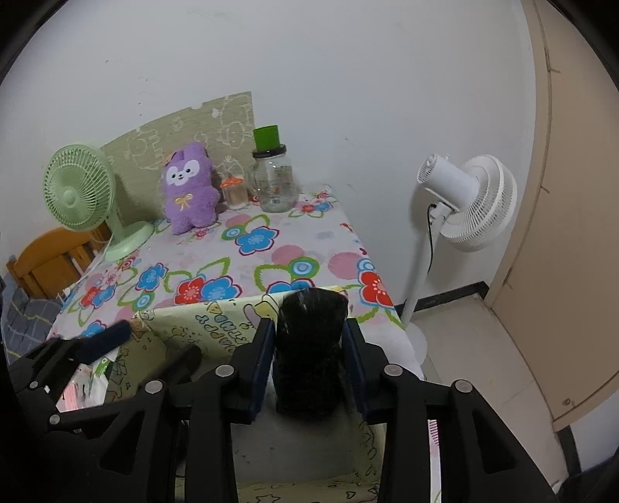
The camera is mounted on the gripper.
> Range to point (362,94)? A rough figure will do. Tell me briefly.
Point (362,94) has a depth from the camera of 49 centimeters.
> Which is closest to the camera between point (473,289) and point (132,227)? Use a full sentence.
In this photo, of point (473,289) and point (132,227), the one closer to the camera is point (132,227).
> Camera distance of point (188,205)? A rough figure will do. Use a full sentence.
Seen from the camera, point (188,205) lies at a depth of 47 centimeters.
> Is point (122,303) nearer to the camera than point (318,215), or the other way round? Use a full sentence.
Of point (318,215) and point (122,303), the camera is closer to point (122,303).
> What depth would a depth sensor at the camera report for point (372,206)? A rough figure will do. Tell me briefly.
Point (372,206) appears at a camera distance of 70 centimeters.
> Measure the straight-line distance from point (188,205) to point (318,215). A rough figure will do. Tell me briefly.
The Euclidean distance from point (188,205) to point (318,215) measures 29 centimeters.
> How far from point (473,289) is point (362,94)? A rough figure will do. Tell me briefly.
The 3D distance between point (362,94) and point (473,289) comes to 115 centimeters.
